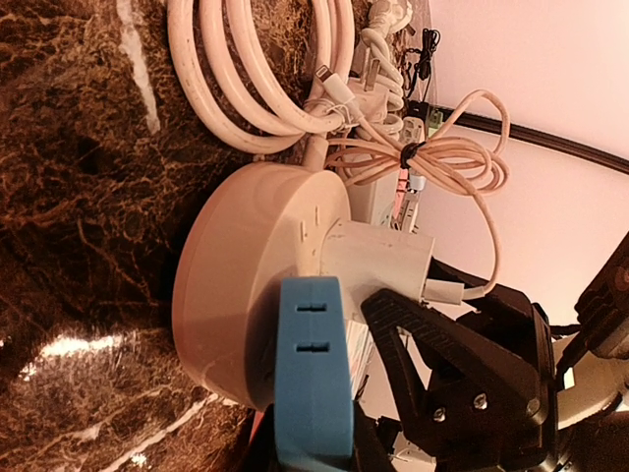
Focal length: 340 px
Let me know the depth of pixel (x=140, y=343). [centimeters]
roughly 10.2 cm
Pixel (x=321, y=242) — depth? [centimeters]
roughly 12.9 cm
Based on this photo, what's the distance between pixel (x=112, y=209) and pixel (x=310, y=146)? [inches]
roughly 3.6 in
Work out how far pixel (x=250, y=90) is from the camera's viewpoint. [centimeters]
roughly 11.8 cm
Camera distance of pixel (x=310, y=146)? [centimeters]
roughly 14.9 cm
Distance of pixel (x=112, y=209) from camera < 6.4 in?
yep
